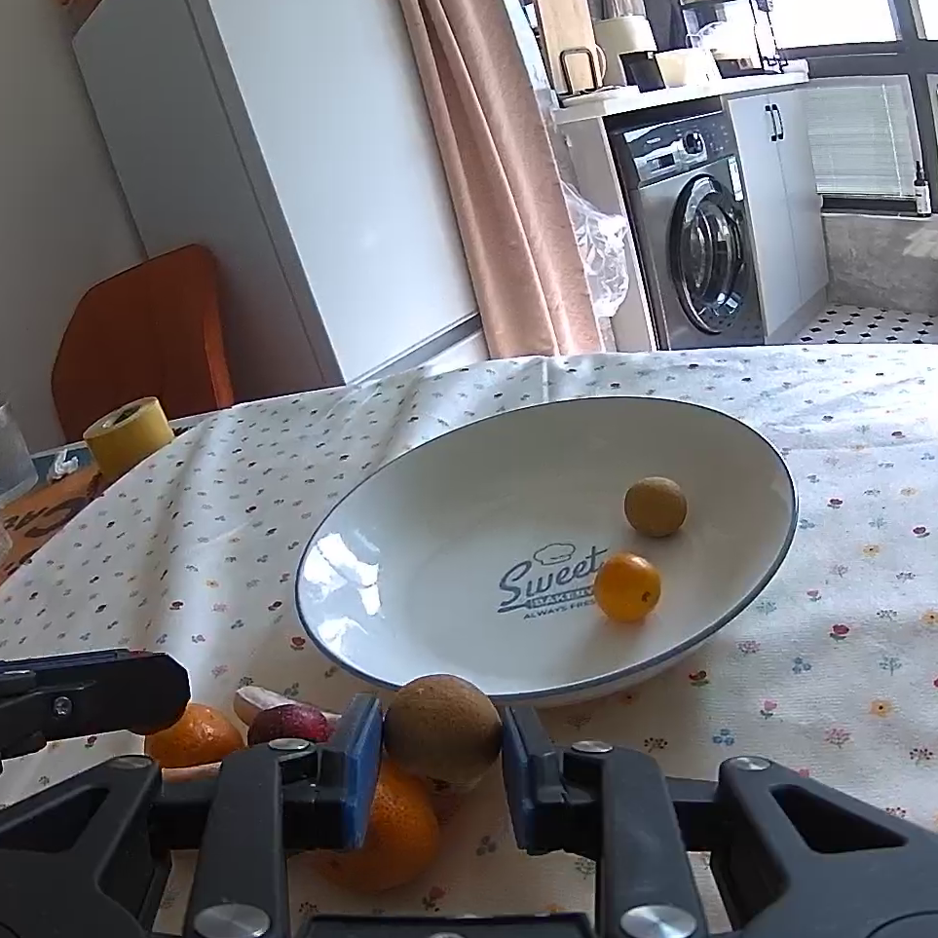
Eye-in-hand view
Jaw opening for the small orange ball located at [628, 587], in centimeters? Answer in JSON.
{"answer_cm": 2.5}
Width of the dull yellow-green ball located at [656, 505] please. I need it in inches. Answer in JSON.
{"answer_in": 1.0}
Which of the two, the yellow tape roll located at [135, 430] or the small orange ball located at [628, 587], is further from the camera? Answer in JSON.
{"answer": "yellow tape roll"}
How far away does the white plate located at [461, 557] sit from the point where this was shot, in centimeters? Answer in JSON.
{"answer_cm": 33.8}
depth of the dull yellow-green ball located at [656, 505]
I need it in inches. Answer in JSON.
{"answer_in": 11.8}
